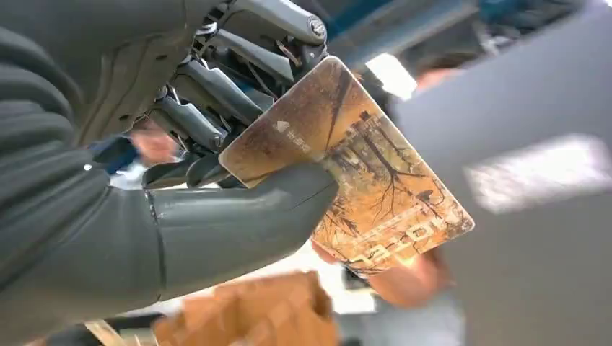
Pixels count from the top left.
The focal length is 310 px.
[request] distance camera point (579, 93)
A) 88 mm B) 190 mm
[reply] B) 190 mm
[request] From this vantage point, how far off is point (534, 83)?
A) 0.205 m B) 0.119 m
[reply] A) 0.205 m
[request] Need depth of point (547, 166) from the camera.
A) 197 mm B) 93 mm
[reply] A) 197 mm
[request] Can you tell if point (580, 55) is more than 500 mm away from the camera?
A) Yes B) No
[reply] B) No
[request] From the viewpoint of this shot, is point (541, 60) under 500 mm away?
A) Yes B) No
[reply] A) Yes
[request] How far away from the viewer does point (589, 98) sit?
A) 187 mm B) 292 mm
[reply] A) 187 mm
